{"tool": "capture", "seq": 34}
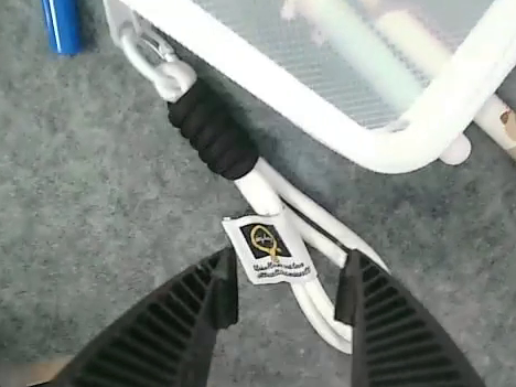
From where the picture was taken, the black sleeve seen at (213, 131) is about six inches away.
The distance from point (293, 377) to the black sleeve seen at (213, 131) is four inches.
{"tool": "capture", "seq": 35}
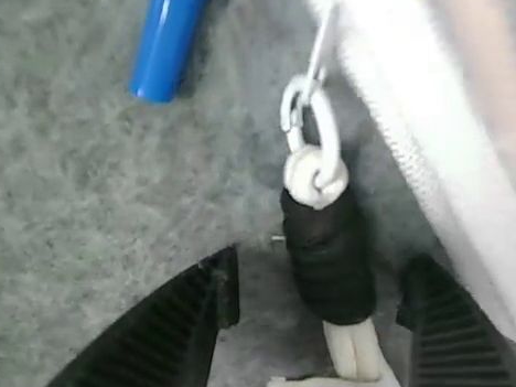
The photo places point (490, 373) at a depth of three inches.
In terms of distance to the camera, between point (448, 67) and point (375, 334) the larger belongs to point (375, 334).
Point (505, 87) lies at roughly four inches from the camera.
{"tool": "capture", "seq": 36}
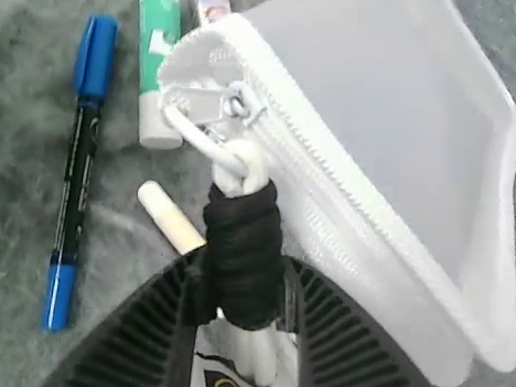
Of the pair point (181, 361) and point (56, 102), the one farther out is point (56, 102).
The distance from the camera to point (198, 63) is five inches.
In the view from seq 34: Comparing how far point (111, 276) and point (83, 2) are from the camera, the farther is point (111, 276).
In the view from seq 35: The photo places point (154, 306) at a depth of four inches.
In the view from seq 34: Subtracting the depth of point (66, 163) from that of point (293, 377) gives one inch.
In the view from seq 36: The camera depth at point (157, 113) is nine inches.
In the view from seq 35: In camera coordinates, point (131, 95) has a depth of four inches.
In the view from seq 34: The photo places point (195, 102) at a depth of six inches.
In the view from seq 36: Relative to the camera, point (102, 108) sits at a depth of ten inches.
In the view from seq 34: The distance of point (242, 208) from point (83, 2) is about three inches.
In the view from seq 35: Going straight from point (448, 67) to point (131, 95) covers three inches.
